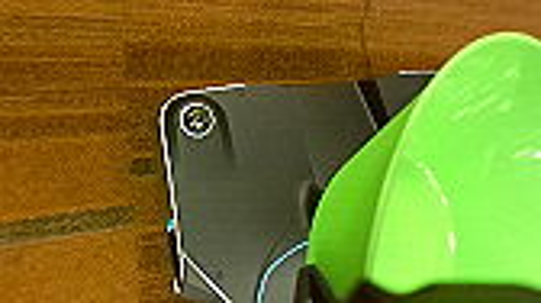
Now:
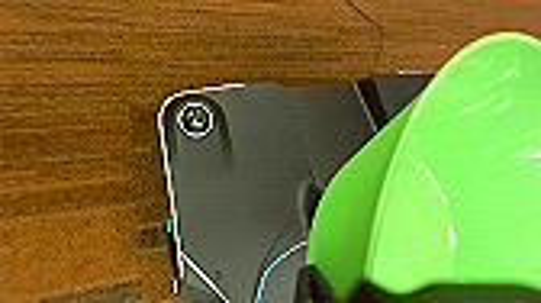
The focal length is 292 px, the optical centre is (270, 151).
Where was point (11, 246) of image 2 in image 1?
[7, 166]
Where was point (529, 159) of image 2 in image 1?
moved
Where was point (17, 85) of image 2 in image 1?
[15, 16]
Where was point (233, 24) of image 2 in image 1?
out of view
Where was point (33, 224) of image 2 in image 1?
[29, 146]
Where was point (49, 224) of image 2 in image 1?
[45, 147]
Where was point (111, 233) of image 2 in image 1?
[104, 160]
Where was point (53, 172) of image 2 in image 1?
[48, 99]
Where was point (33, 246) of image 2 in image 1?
[29, 167]
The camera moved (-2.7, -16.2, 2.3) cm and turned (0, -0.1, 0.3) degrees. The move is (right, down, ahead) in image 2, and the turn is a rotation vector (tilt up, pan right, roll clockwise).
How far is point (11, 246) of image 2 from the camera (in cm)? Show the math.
In image 1: (7, 166)
Lens distortion: small
With the camera's turn undone = (7, 166) rotated by (0, 0.1, -0.3) degrees = (8, 167)
Shift in y = 167 − 246 = -79 px
Pixels from centre = 167 − 151 = 16 px
Depth = (focal length × move down − pixels from centre × move ahead) ÷ shift = (292 × (-16.2) − 16 × 2.3) ÷ (-79) = (-4730.4 − 36.8) ÷ (-79) = -4767.2 ÷ (-79) = 60.3 cm
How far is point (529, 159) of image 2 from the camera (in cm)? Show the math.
In image 1: it moved, so can't triangulate
Depth by eye ≈ 16.5 cm
